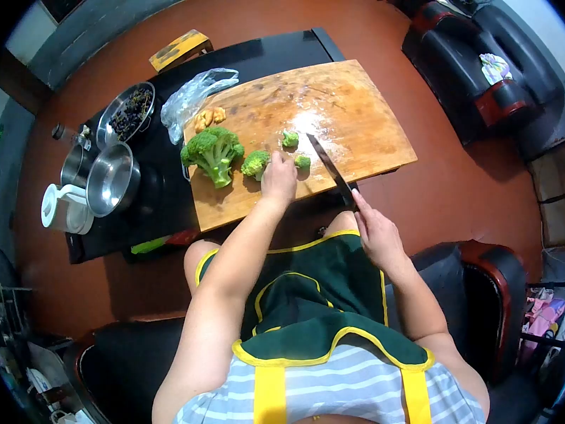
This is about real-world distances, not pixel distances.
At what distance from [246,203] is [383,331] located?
37.7 cm

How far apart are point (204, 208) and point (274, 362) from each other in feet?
1.275

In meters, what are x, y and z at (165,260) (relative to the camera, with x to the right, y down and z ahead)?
(-0.604, 0.250, 0.986)

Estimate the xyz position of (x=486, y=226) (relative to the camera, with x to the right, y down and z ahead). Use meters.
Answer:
(1.359, 0.094, 0.968)

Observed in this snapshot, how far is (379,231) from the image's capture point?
0.317 meters

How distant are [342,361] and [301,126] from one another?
1.619 feet

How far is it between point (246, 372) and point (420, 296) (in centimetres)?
28.9

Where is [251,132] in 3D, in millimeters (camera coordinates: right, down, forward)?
(-79, -201, 522)

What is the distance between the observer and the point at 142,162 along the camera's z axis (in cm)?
58.5

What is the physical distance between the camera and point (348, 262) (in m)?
0.465

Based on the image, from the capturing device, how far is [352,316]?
0.254 meters

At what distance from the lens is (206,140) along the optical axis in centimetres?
38.9

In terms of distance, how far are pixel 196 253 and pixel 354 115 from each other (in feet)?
1.738

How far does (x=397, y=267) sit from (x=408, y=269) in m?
0.025

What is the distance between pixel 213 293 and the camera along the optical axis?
0.919ft

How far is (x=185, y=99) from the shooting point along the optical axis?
1.671ft

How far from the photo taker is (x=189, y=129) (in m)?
0.536

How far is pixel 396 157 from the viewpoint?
18.88 inches

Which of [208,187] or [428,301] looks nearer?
[428,301]

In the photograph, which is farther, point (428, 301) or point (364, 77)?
point (364, 77)
